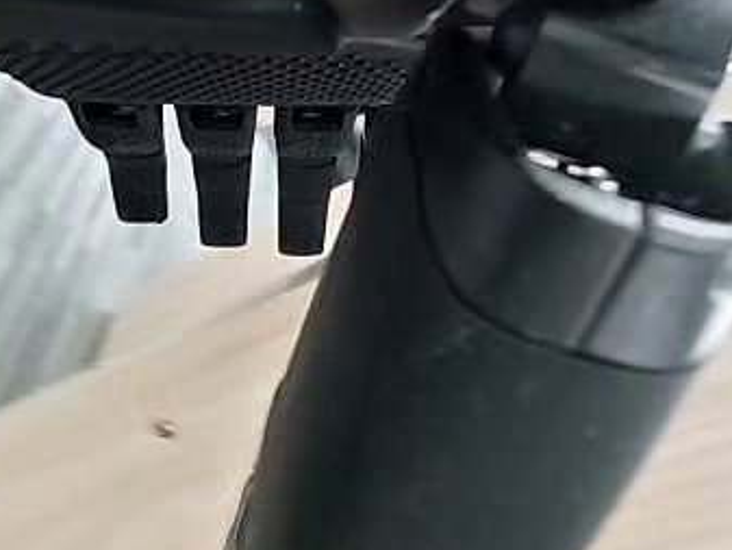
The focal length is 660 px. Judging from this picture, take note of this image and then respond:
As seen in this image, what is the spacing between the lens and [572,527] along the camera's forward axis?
0.234 ft

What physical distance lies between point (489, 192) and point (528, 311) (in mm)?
11

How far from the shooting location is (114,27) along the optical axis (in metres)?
0.061

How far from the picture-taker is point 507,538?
0.234 ft

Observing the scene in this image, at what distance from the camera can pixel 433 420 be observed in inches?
2.58

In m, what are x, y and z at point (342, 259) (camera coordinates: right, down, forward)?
(-0.003, -0.002, 0.070)

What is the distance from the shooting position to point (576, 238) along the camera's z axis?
57mm

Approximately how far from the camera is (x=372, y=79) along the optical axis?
3.53 inches

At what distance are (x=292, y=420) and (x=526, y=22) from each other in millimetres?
48

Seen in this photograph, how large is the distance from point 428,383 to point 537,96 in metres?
0.028

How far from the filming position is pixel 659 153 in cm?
6.1

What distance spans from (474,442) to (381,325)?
1.4 centimetres

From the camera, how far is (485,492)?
0.068 m

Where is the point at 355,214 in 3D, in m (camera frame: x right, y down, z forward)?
(-0.001, -0.006, 0.069)

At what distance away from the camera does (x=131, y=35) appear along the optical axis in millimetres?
63

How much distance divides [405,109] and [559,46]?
15 mm

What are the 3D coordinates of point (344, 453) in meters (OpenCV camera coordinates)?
(-0.003, 0.018, 0.071)
